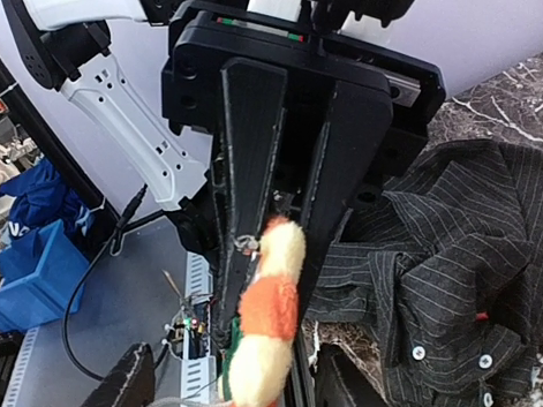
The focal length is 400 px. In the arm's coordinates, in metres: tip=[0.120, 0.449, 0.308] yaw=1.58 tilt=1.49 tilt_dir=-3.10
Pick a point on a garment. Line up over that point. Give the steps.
Garment: pixel (454, 271)
Spot straight below the gripper: (236, 362)
Error right in the picture ≈ 0.101 m
Error up in the picture ≈ 0.123 m
Picture right, in the arm's axes = (cos(yaw), sin(yaw)) = (cos(1.58), sin(1.58)) = (-0.009, 1.000)
Picture up, in the arm's axes = (-sin(yaw), cos(yaw)) = (-1.000, -0.009)
Move = error right × picture right + error up × picture up = 0.101 × (-0.009, 1.000) + 0.123 × (-1.000, -0.009) = (-0.124, 0.100) m
New position = tip + move = (0.120, 0.449) + (-0.124, 0.100) = (-0.004, 0.549) m
Distance to move = √((-0.124)² + 0.100²) = 0.159 m
Lined up to begin with (within 0.02 m)? 0.159 ≥ 0.02, so no
